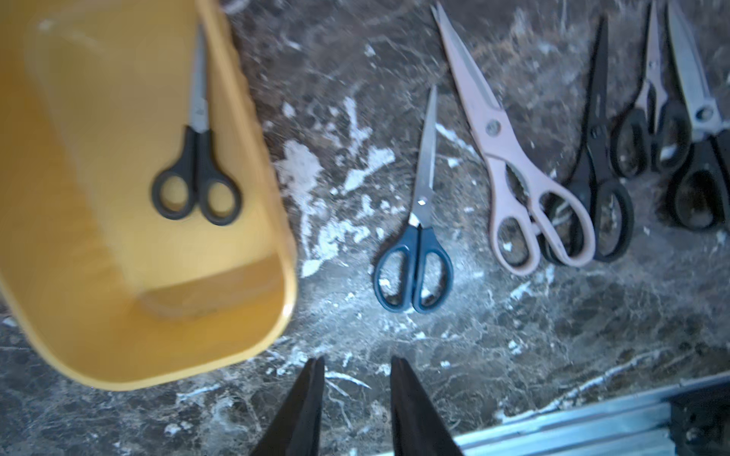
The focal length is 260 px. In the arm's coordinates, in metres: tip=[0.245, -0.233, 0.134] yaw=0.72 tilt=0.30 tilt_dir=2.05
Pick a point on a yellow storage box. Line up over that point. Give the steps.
Yellow storage box: pixel (98, 315)
Spot straight below the gripper: (347, 263)
Gap right in the picture ≈ -0.186 m
Gap up in the picture ≈ -0.027 m
Picture right, in the arm's axes = (cos(yaw), sin(yaw)) = (cos(0.72), sin(0.72)) = (0.752, 0.659)
Picture up, in the arm's axes = (-sin(yaw), cos(yaw)) = (-0.659, 0.752)
Move = gap right · picture right + gap up · picture up = -0.186 · (0.752, 0.659) + (-0.027) · (-0.659, 0.752) = (-0.122, -0.143) m
Target = tip + move = (0.245, -0.233) + (-0.122, -0.143) = (0.123, -0.376) m
Distance to move = √((-0.122)² + (-0.143)²) = 0.188 m
Lined up before moving (within 0.02 m)? 0.188 ≥ 0.02, so no
